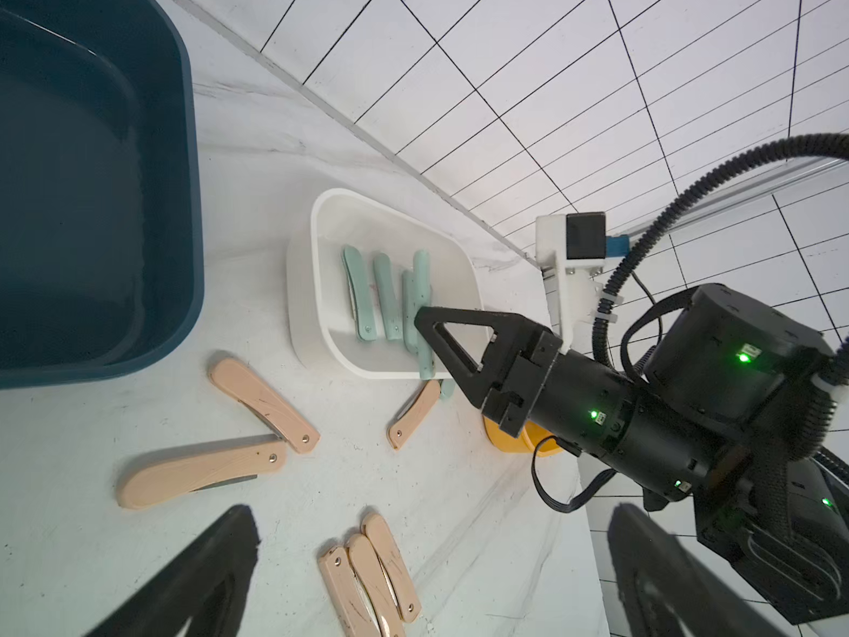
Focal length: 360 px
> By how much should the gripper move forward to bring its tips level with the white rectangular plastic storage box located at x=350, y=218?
30.1 cm along the approach axis.
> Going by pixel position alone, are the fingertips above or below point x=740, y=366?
In the image, the fingertips are below point x=740, y=366.
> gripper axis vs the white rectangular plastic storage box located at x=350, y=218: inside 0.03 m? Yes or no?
no
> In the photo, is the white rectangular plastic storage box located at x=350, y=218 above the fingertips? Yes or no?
Yes.
